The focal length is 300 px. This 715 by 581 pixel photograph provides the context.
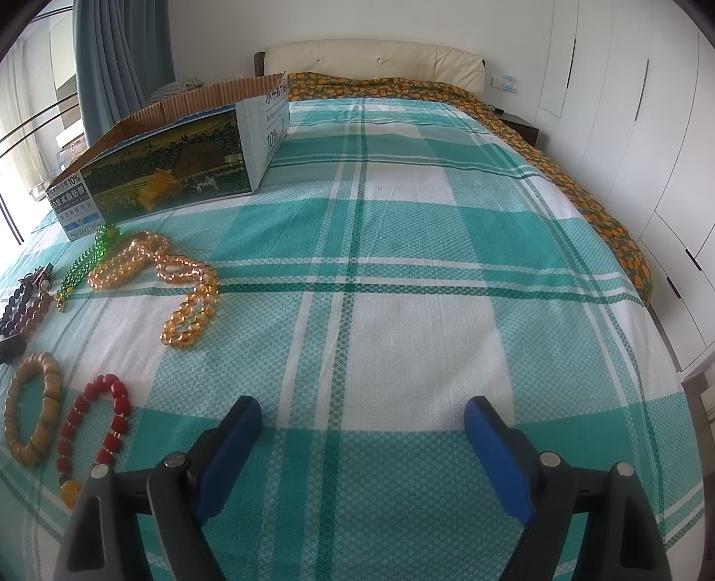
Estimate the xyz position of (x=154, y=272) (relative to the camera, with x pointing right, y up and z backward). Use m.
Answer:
(-0.147, 0.016, -0.176)

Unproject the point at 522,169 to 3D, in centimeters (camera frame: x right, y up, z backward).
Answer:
(18.9, 14.5, -28.1)

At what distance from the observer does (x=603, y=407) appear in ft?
0.340

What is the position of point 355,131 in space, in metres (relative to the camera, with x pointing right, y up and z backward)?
(-0.003, 0.218, -0.361)

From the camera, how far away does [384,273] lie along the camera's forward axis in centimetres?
16.9

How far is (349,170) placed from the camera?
0.267 meters

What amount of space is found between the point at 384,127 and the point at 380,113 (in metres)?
0.102

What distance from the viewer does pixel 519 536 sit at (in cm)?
7.0

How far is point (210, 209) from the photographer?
0.230 meters

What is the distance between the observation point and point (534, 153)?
3.873 feet

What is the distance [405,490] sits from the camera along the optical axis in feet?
0.296

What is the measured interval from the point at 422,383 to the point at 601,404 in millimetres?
102

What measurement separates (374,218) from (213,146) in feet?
0.487

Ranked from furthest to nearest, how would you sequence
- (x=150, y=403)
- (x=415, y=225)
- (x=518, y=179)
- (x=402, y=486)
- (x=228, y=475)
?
(x=518, y=179)
(x=415, y=225)
(x=150, y=403)
(x=402, y=486)
(x=228, y=475)

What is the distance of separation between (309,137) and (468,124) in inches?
11.04

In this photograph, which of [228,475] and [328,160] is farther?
[328,160]

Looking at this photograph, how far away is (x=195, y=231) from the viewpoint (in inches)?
8.22

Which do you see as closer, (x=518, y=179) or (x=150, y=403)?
(x=150, y=403)

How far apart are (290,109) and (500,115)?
2204mm

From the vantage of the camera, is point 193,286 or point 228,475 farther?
point 193,286

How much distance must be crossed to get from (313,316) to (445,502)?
0.106m

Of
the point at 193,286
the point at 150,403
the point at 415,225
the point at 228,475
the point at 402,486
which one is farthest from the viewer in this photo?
the point at 415,225

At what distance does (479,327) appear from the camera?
142 millimetres
